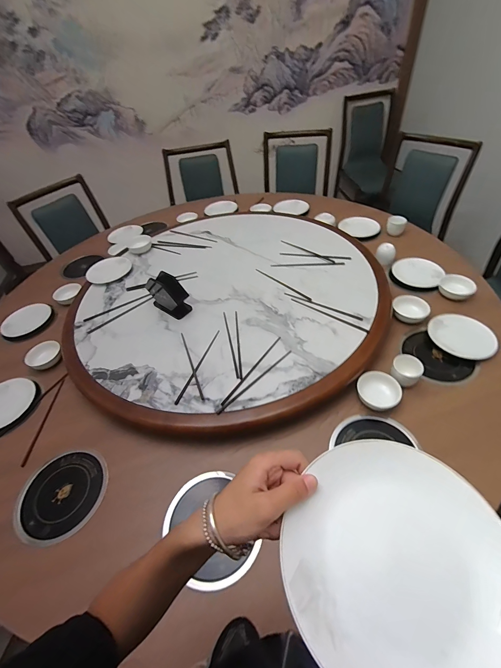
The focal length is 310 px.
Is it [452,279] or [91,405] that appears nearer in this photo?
[91,405]

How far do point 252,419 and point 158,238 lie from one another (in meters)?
1.109

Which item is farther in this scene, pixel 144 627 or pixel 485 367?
pixel 485 367

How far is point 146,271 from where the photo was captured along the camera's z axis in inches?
53.48

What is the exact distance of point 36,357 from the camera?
3.465ft

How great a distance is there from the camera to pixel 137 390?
34.64 inches

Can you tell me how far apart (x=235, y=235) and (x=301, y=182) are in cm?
111.6

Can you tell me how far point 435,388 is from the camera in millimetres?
893

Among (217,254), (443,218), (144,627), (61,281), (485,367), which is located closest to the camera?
(144,627)

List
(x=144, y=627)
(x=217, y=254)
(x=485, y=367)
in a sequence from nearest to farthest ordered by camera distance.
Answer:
(x=144, y=627)
(x=485, y=367)
(x=217, y=254)

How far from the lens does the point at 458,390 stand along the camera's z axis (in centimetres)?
87.3

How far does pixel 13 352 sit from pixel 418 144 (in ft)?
7.621

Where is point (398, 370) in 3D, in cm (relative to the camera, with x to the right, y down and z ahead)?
(42.1, 10.5, 87.0)

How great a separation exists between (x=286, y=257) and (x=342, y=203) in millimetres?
786

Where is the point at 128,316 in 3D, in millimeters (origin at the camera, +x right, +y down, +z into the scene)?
(-453, -66, 1138)

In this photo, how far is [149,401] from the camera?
84.9 centimetres

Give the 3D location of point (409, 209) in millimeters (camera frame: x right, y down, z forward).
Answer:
(1033, -812, 1987)

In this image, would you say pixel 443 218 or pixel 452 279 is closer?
pixel 452 279

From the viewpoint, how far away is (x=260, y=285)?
3.872ft

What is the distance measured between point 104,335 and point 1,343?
47.7 cm

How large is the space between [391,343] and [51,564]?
1.072 meters

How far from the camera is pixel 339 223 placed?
5.063ft

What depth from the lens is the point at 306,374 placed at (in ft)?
2.827
